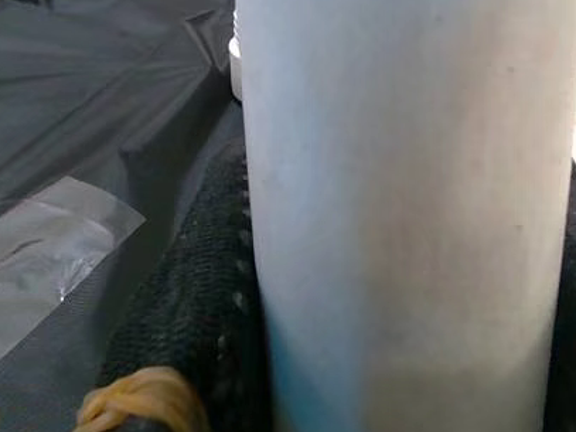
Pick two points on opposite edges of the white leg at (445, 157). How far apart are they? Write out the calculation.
True span ≈ 3.2 cm
Edges: (248, 157), (571, 157)
Apparent span = 571 - 248 = 323 px
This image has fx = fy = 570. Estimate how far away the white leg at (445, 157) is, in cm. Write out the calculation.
Depth = focal length · true span / apparent span = 570 · 3.2 / 323 = 5.6 cm
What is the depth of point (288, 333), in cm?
6.0
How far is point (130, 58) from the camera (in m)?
0.364
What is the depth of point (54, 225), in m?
0.235
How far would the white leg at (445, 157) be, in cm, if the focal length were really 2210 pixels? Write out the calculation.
Depth = focal length · true span / apparent span = 2210 · 3.2 / 323 = 21.9 cm
